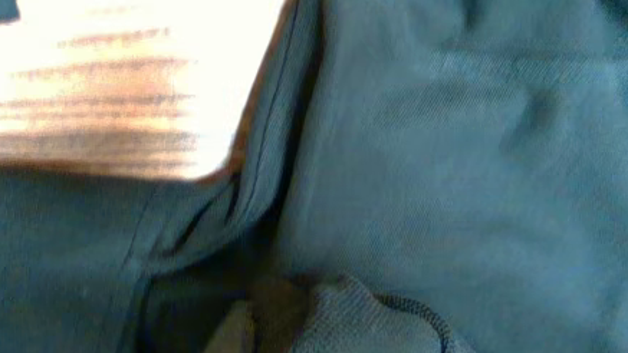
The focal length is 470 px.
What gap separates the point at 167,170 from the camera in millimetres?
154

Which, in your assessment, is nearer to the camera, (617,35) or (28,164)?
(28,164)

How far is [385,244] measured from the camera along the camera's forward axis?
0.566 feet

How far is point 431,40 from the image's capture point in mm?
166

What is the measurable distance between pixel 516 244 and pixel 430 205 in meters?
0.040

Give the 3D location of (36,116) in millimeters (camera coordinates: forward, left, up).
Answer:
(142, 90, 19)

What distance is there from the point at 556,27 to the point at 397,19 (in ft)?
0.192

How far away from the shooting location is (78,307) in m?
0.146

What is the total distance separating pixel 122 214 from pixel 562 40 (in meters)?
0.163

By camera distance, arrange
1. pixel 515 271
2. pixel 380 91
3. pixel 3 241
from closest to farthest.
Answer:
pixel 3 241, pixel 380 91, pixel 515 271

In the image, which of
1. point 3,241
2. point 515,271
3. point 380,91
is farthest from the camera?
point 515,271

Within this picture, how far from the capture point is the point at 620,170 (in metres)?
0.189

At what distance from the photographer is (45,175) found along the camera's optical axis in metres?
0.142

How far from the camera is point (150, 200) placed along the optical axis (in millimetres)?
145

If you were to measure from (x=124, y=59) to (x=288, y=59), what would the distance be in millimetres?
54

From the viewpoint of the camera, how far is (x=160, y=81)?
5.90 inches

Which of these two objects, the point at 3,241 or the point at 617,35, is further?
the point at 617,35

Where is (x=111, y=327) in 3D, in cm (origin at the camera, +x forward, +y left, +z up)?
(14.9, 6.6, -5.0)

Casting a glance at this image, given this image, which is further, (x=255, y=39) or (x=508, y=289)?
(x=508, y=289)

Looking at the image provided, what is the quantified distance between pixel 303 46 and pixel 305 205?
53 mm

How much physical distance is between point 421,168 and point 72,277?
124mm

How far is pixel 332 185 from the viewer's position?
0.537 feet

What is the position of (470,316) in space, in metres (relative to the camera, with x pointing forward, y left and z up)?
(0.187, -0.059, -0.053)
